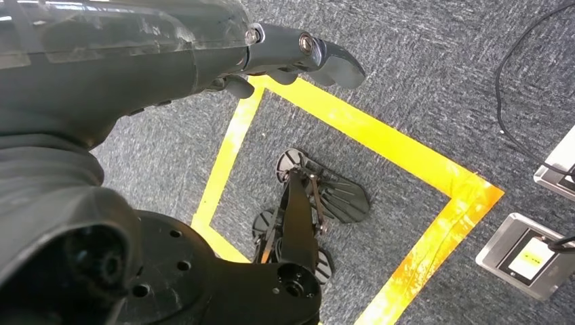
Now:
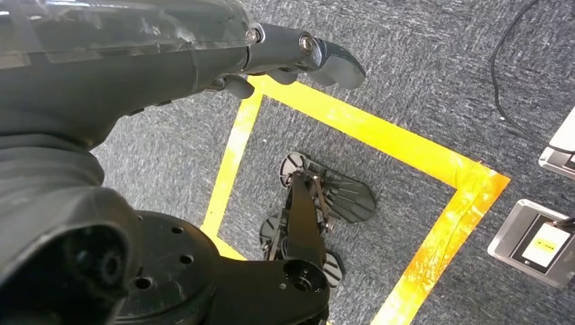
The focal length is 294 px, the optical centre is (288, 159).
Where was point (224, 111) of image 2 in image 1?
[224, 101]
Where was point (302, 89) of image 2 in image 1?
[305, 86]
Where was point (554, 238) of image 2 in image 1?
[541, 253]
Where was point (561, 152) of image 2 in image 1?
[555, 172]
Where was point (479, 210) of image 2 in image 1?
[470, 220]
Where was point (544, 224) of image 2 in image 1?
[533, 238]
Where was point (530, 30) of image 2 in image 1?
[538, 45]
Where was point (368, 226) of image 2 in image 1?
[361, 227]
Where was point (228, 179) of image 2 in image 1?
[224, 170]
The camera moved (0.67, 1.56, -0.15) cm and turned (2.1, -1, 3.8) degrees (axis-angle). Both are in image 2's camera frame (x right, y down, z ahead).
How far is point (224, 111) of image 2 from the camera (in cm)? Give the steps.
Match in image 1: (224, 101)
Lens distortion: small
Without the rotation = (224, 101) rotated by (-2.1, 1, -3.8) degrees = (226, 116)
Shift in y = 116 - 111 = 5 px, too small to triangulate
Estimated depth ~ 76.7 cm
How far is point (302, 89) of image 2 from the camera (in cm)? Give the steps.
Match in image 1: (305, 86)
Lens distortion: small
Without the rotation = (305, 86) rotated by (-2.1, 1, -3.8) degrees = (305, 96)
Shift in y = 96 - 89 = 7 px, too small to triangulate
Estimated depth ~ 64.3 cm
